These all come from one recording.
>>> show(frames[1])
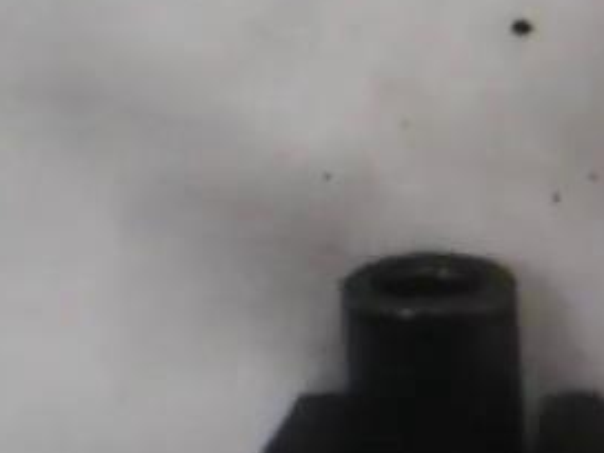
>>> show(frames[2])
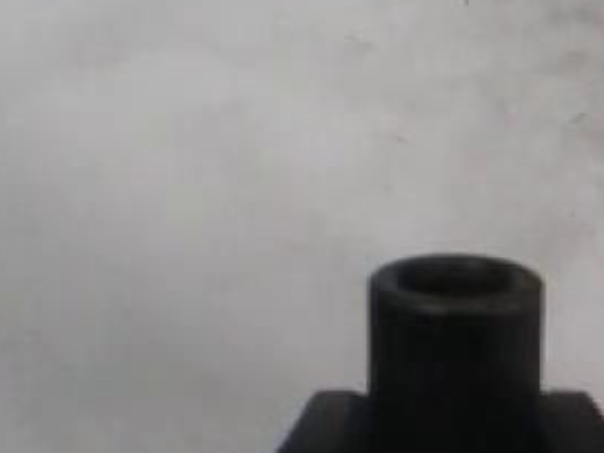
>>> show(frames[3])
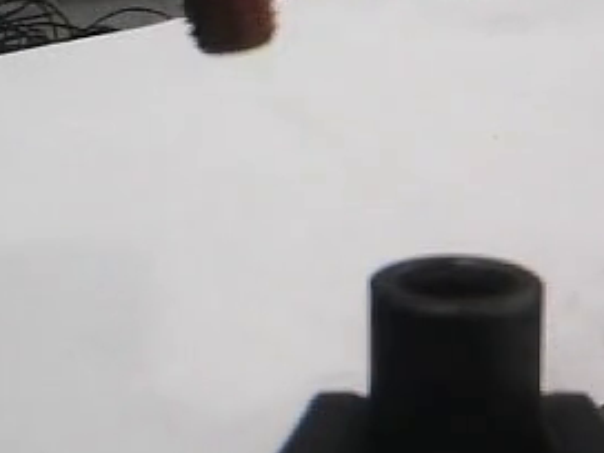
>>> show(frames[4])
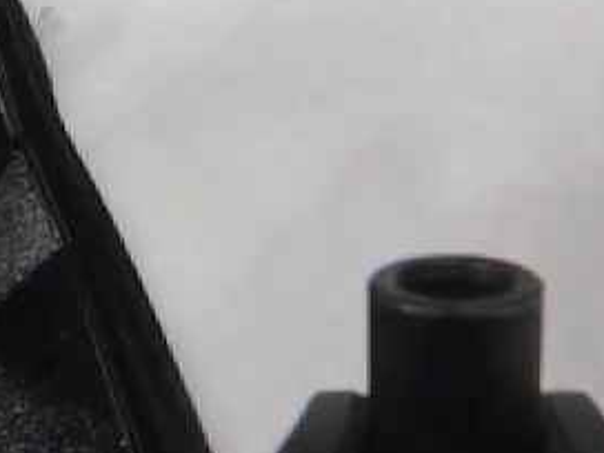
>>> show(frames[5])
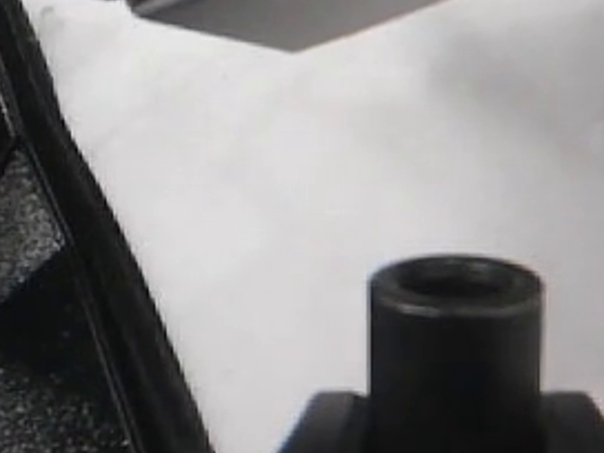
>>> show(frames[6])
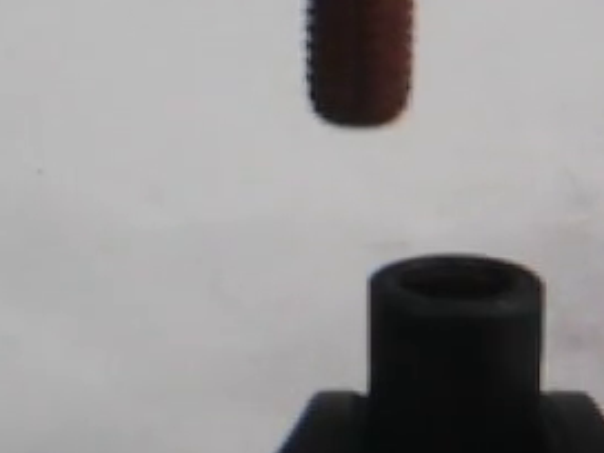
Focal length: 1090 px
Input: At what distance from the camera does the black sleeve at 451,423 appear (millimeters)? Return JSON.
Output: {"result_mm": 104}
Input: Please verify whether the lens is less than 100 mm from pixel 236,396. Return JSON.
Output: {"result": false}
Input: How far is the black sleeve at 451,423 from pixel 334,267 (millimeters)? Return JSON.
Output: {"result_mm": 265}
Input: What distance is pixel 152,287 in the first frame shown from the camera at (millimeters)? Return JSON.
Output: {"result_mm": 123}
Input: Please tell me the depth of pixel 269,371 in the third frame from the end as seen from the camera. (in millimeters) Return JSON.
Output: {"result_mm": 235}
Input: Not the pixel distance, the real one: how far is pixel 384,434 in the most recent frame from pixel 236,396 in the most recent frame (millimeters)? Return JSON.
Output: {"result_mm": 228}
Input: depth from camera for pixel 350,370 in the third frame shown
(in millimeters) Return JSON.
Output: {"result_mm": 400}
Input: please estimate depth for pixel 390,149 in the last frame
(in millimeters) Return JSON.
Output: {"result_mm": 414}
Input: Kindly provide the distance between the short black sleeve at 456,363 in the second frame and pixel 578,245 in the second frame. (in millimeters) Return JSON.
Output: {"result_mm": 137}
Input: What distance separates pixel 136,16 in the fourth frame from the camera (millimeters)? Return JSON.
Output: {"result_mm": 331}
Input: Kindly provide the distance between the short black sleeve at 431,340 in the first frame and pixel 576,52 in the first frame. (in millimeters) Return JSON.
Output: {"result_mm": 33}
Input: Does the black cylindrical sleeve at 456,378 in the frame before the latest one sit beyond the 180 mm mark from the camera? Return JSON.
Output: {"result": false}
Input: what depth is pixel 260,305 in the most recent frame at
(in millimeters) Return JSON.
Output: {"result_mm": 359}
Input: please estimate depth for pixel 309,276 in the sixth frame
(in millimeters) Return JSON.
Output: {"result_mm": 367}
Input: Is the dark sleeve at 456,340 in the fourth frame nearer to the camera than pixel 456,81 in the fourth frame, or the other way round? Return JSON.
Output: {"result": "dark sleeve at 456,340 in the fourth frame"}
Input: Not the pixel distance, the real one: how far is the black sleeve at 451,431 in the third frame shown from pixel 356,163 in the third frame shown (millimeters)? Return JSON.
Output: {"result_mm": 438}
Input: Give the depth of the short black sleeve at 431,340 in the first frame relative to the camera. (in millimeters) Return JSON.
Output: {"result_mm": 103}
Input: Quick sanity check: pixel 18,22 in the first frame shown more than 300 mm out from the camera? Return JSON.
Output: {"result": false}
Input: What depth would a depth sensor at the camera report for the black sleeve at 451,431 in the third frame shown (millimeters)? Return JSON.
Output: {"result_mm": 104}
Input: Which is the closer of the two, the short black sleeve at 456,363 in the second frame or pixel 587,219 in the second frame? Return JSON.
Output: {"result": "short black sleeve at 456,363 in the second frame"}
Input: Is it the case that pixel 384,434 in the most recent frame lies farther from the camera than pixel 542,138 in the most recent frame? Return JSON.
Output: {"result": false}
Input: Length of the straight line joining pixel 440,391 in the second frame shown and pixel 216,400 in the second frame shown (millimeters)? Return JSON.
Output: {"result_mm": 129}
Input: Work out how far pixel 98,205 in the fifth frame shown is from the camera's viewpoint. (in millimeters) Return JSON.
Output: {"result_mm": 291}
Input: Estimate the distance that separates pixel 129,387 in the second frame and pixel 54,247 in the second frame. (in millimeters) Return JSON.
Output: {"result_mm": 43}
